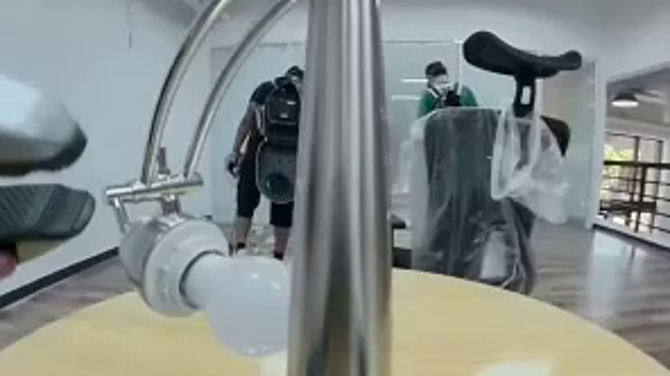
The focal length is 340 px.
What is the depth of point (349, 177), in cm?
9.9
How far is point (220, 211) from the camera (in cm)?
463.5
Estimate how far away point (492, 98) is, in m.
3.835
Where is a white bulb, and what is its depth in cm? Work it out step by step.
Location: (241, 295)
Edges: (233, 349), (238, 256)
Size in pixels = √((238 - 233)² + (349 - 256)²) = 93 px
Physical size ≈ 4.3 cm
Distance from the camera = focal length × physical size / size in pixels = 340 × 4.3 / 93 = 15.7 cm
